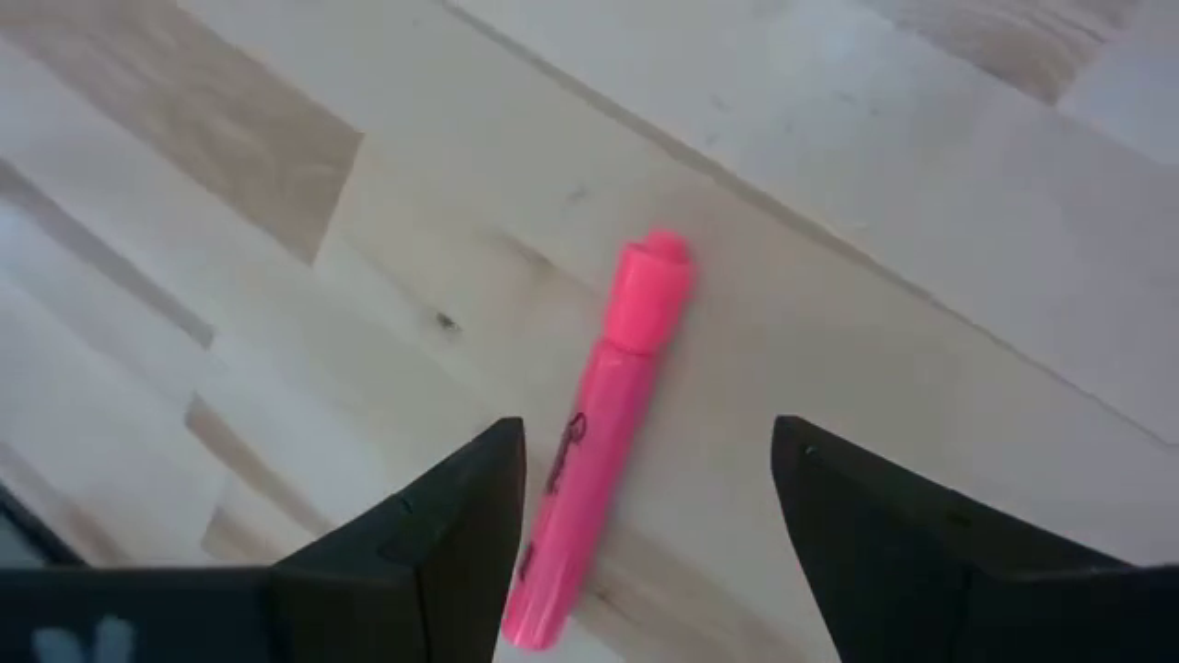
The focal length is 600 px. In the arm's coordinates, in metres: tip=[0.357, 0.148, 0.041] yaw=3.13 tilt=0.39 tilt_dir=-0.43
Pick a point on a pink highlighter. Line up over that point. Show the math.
Pink highlighter: pixel (594, 452)
Going straight down, the gripper lands at: (701, 369)
Error right in the picture ≈ -0.024 m
Error up in the picture ≈ -0.020 m
Picture right, in the arm's axes = (cos(yaw), sin(yaw)) = (cos(3.13), sin(3.13)) = (-1.000, 0.012)
Picture up, in the arm's axes = (-sin(yaw), cos(yaw)) = (-0.012, -1.000)
Move = error right × picture right + error up × picture up = -0.024 × (-1.000, 0.012) + (-0.020) × (-0.012, -1.000) = (0.024, 0.020) m
Target = tip + move = (0.357, 0.148) + (0.024, 0.020) = (0.381, 0.168) m
Distance to move = √(0.024² + 0.020²) = 0.031 m
Lined up before moving (within 0.02 m)? 0.031 ≥ 0.02, so no
